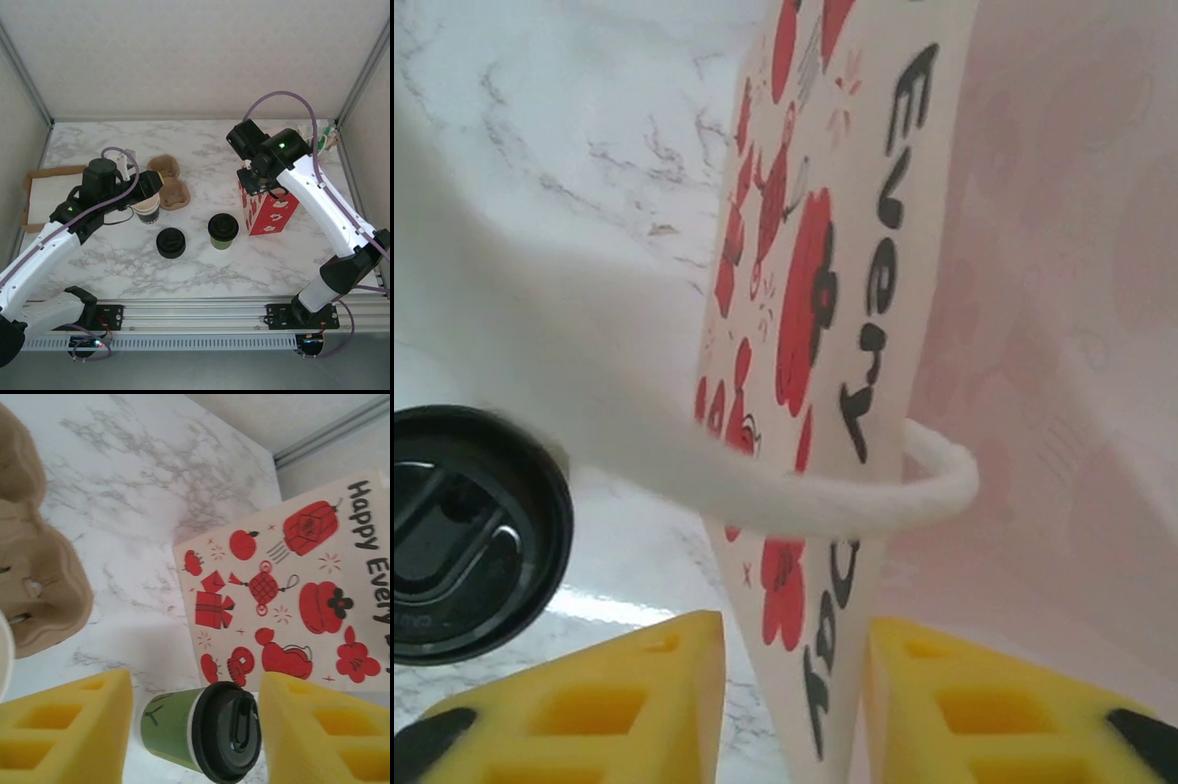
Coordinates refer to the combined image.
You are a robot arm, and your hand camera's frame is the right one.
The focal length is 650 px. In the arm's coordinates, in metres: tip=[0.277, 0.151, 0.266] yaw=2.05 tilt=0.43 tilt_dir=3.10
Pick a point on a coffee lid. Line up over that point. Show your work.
Coffee lid: at (429, 530)
Going straight down, the gripper lands at: (689, 435)
Offset right in the image ≈ -0.091 m
Offset up in the image ≈ -0.014 m
Image right, in the arm's axes = (cos(yaw), sin(yaw)) = (cos(2.05), sin(2.05)) = (-0.461, 0.887)
Image up, in the arm's axes = (-sin(yaw), cos(yaw)) = (-0.887, -0.461)
Move = offset right · image right + offset up · image up = -0.091 · (-0.461, 0.887) + (-0.014) · (-0.887, -0.461) = (0.054, -0.074) m
New position = tip + move = (0.277, 0.151) + (0.054, -0.074) = (0.331, 0.077) m
Distance to move = √(0.054² + (-0.074)²) = 0.092 m
Lined up to begin with (within 0.02 m)? 0.092 ≥ 0.02, so no
